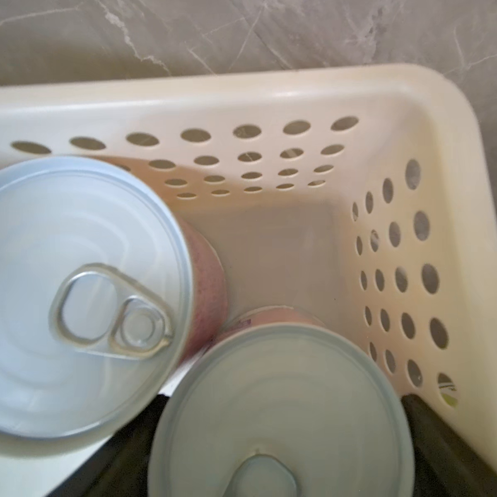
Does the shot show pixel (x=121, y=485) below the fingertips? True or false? true
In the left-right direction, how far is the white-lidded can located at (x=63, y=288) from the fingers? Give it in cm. 5.9 left
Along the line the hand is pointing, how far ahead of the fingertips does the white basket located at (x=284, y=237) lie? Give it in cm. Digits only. 7.2
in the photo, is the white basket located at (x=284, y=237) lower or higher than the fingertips higher
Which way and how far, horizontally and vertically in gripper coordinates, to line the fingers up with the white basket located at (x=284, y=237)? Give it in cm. 0.1 right, 2.8 up
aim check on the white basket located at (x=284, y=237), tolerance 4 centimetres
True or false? true
